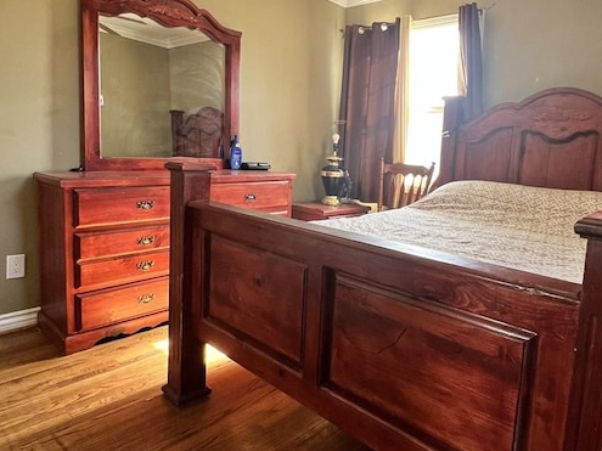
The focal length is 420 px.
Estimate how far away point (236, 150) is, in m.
3.16
